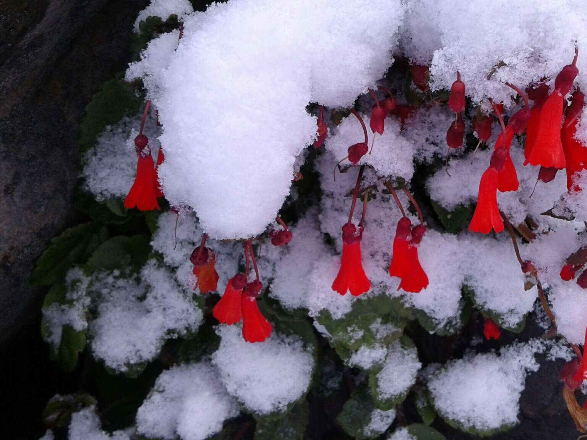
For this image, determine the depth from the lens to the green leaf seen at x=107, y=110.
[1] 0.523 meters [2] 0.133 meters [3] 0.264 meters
[3]

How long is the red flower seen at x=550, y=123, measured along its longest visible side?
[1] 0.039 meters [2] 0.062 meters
[1]

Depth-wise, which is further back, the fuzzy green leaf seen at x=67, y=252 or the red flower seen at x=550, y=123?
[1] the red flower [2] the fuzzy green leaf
[2]

